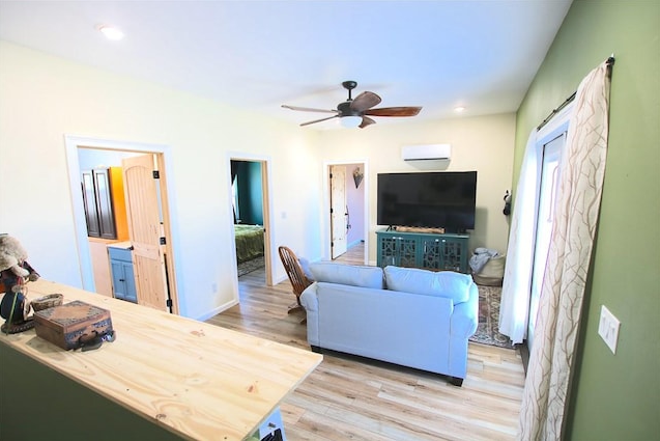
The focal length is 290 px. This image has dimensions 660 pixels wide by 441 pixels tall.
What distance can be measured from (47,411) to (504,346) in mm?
3424

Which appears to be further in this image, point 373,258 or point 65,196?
point 373,258

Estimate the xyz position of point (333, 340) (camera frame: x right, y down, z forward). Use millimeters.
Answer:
(29, 1120, 2691)

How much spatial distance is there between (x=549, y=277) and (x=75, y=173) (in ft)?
11.2

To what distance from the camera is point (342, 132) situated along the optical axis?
5700 millimetres

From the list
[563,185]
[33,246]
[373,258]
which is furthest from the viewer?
[373,258]

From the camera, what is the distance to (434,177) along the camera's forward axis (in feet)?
16.1

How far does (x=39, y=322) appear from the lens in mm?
1185

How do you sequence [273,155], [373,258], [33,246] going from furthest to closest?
[373,258] > [273,155] > [33,246]

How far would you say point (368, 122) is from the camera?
346cm

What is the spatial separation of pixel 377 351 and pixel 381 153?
3.86 metres

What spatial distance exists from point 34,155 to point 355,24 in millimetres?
2543

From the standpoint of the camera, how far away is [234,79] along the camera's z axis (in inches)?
114

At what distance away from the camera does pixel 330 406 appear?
2.17 metres

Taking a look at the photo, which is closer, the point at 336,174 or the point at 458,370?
the point at 458,370

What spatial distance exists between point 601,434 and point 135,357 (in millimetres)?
1783

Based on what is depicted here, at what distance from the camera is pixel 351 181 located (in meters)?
8.17

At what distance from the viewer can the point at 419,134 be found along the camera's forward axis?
5167 mm

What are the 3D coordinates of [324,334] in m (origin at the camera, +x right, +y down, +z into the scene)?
(-0.05, 1.07, 2.71)

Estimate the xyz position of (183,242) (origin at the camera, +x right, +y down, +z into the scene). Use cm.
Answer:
(-169, 25, 333)

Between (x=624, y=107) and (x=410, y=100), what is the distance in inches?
116

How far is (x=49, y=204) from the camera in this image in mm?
2268

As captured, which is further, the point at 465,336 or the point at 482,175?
the point at 482,175
